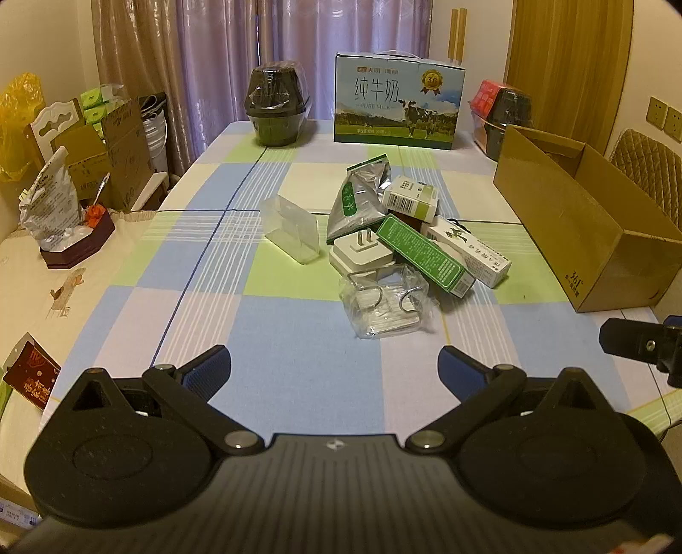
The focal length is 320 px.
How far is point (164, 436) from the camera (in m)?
0.055
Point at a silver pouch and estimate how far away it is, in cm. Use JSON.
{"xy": [360, 198], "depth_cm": 42.4}
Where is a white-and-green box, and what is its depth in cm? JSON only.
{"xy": [411, 198], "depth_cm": 39.9}
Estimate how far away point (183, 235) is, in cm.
42.7
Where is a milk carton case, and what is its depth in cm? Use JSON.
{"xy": [397, 102], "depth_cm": 60.5}
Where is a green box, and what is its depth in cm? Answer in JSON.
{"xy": [426, 254], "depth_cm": 32.7}
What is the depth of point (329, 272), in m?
0.378
